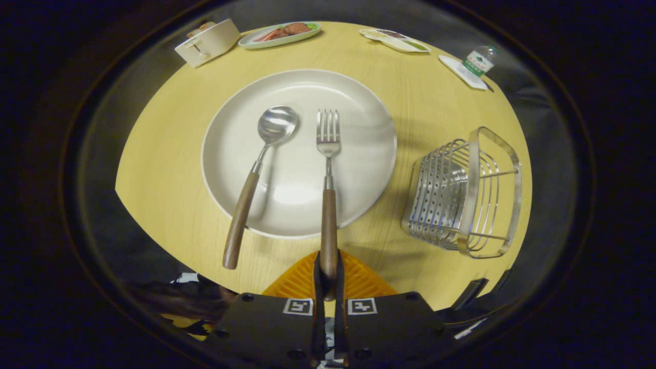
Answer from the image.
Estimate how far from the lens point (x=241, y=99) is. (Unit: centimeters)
Looks like 16 centimeters.
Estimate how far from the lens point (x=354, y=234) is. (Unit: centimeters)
Looks like 17 centimeters.
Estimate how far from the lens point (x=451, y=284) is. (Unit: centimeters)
Looks like 16 centimeters.
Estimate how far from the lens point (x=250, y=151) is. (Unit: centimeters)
Looks like 17 centimeters.
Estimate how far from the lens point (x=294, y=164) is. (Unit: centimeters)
Looks like 17 centimeters.
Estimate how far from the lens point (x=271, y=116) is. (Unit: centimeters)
Looks like 17 centimeters.
